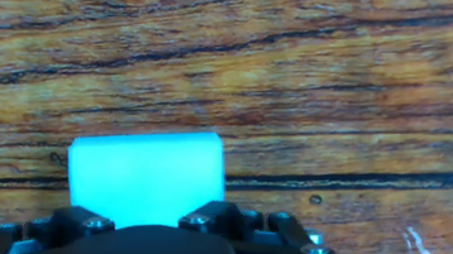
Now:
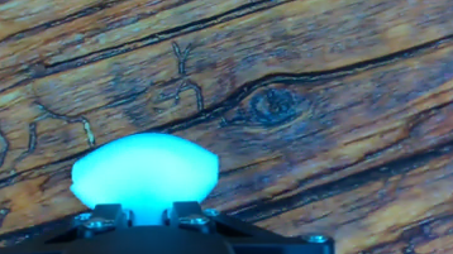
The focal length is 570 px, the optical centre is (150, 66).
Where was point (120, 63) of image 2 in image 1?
out of view
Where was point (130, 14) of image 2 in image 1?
out of view
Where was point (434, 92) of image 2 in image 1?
out of view
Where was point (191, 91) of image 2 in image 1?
out of view
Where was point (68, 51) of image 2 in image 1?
out of view
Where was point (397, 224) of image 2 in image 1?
out of view
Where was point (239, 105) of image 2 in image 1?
out of view
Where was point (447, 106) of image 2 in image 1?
out of view
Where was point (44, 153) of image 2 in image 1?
out of view
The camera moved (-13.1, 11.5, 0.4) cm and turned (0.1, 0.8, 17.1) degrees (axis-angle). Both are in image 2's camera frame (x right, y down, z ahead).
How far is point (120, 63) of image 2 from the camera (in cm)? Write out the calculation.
Match in image 1: out of view, so can't triangulate
Depth ≈ 27.8 cm
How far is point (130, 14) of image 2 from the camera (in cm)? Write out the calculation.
Match in image 1: out of view, so can't triangulate
Depth ≈ 27.8 cm
